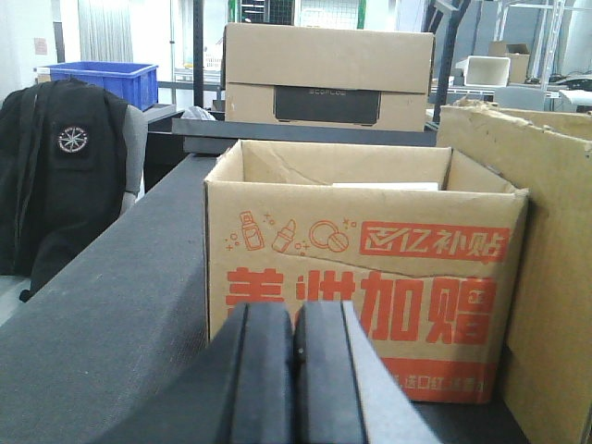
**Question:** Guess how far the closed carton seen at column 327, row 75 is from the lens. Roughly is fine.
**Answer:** 1089mm.

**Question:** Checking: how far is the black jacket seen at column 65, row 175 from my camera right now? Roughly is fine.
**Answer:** 1351mm.

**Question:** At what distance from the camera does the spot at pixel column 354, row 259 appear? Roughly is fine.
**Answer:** 291mm.

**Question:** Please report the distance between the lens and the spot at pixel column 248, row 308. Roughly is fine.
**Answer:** 99mm.

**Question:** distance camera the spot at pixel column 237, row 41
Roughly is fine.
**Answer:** 1074mm.

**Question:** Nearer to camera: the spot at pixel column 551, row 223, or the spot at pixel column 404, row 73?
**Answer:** The spot at pixel column 551, row 223.

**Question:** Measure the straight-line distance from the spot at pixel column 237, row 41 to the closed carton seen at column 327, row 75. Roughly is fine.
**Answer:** 227mm.

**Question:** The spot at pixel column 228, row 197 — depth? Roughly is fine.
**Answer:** 294mm.

